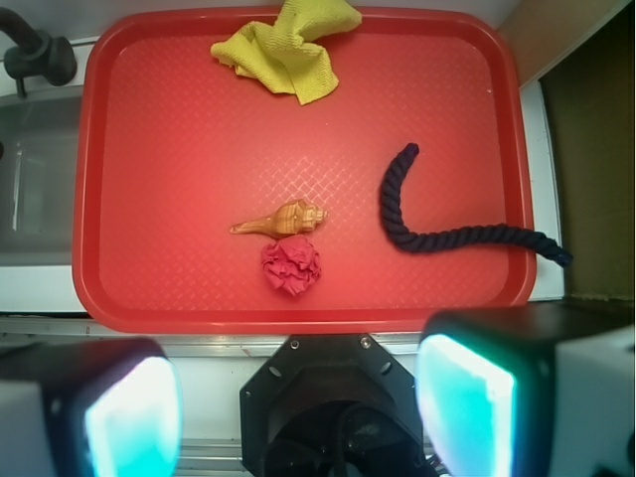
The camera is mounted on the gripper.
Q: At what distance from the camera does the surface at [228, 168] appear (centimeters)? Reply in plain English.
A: The surface at [228, 168] appears at a camera distance of 32.2 centimeters.
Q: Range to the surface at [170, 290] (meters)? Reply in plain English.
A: The camera is separated from the surface at [170, 290] by 0.311 meters.
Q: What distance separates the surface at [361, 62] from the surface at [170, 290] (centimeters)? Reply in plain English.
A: The distance of the surface at [361, 62] from the surface at [170, 290] is about 30.0 centimeters.
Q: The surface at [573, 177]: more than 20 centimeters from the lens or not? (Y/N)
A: Y
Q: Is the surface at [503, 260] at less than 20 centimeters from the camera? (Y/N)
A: N
